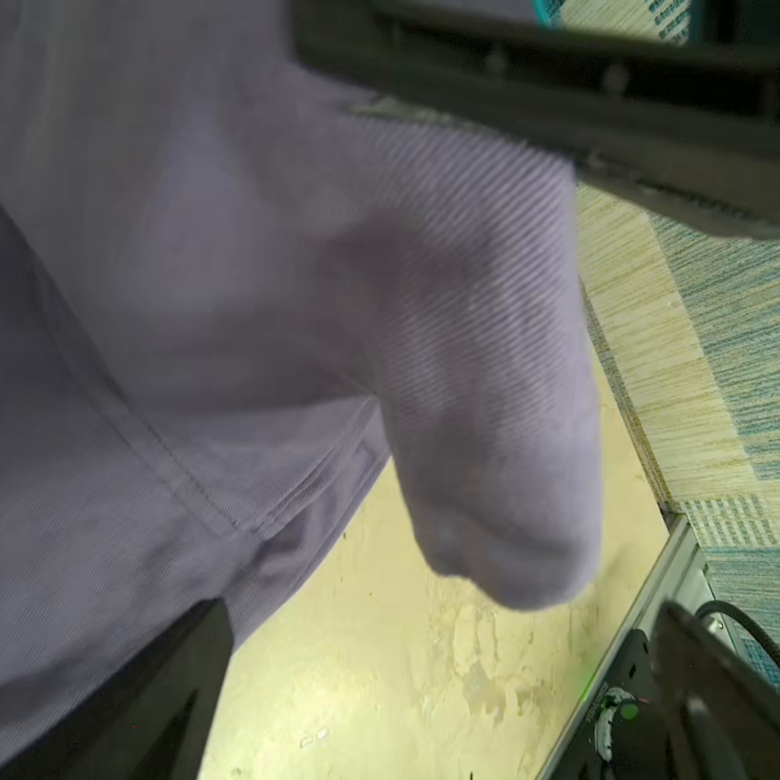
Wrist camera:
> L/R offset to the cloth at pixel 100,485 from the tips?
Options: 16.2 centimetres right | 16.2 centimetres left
16.2 centimetres left
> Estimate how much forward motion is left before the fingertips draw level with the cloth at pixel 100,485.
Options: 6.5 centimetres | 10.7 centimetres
10.7 centimetres
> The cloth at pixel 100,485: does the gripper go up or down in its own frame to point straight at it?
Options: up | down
down
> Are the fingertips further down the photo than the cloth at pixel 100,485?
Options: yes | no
yes
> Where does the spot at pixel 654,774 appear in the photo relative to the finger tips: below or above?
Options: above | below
below
